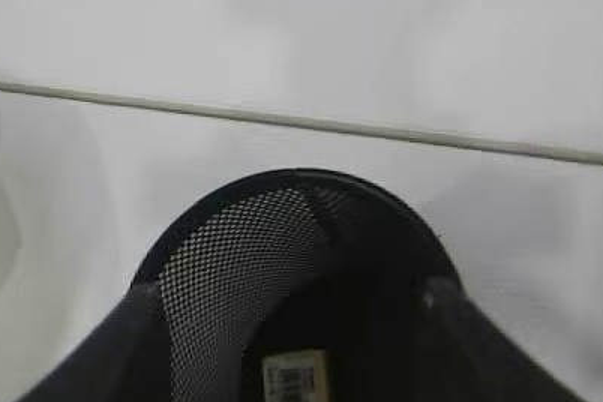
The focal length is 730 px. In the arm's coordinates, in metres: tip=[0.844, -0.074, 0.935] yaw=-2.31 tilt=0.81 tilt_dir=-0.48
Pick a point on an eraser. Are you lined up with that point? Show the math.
Eraser: pixel (299, 401)
Spot straight below the gripper: (387, 362)
Offset right in the image ≈ -0.030 m
Offset up in the image ≈ -0.012 m
Image right, in the arm's axes = (cos(yaw), sin(yaw)) = (cos(-2.31), sin(-2.31)) = (-0.674, -0.739)
Image up, in the arm's axes = (-sin(yaw), cos(yaw)) = (0.739, -0.674)
Move = offset right × image right + offset up × image up = -0.030 × (-0.674, -0.739) + (-0.012) × (0.739, -0.674) = (0.011, 0.030) m
New position = tip + move = (0.844, -0.074) + (0.011, 0.030) = (0.855, -0.044) m
Length of the move = √(0.011² + 0.030²) = 0.032 m
Lined up (within 0.02 m)? 0.032 ≥ 0.02, so no
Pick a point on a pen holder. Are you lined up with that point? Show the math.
Pen holder: pixel (260, 251)
Spot straight below the gripper: (387, 362)
Offset right in the image ≈ -0.031 m
Offset up in the image ≈ 0.029 m
Image right, in the arm's axes = (cos(yaw), sin(yaw)) = (cos(-2.31), sin(-2.31)) = (-0.674, -0.739)
Image up, in the arm's axes = (-sin(yaw), cos(yaw)) = (0.739, -0.674)
Move = offset right × image right + offset up × image up = -0.031 × (-0.674, -0.739) + 0.029 × (0.739, -0.674) = (0.042, 0.003) m
New position = tip + move = (0.844, -0.074) + (0.042, 0.003) = (0.886, -0.071) m
Length of the move = √(0.042² + 0.003²) = 0.042 m
Lined up (within 0.02 m)? 0.042 ≥ 0.02, so no
